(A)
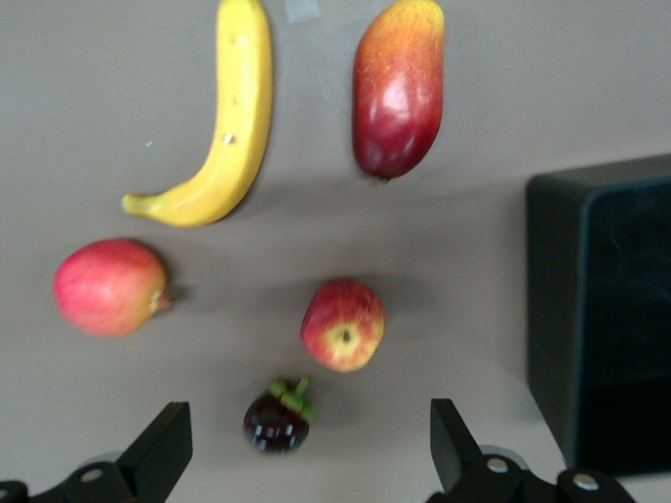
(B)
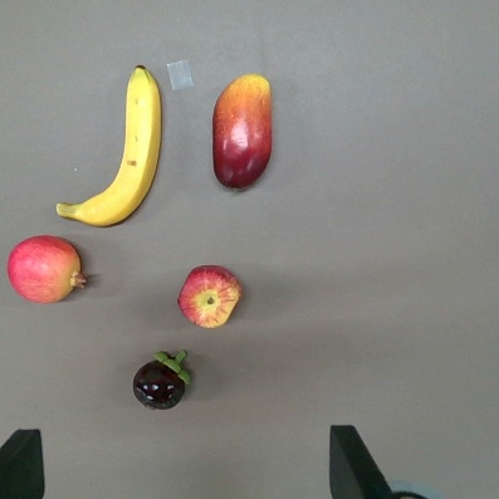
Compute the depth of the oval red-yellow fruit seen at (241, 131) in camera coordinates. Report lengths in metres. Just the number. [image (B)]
0.500
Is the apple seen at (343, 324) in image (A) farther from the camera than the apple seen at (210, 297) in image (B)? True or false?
False
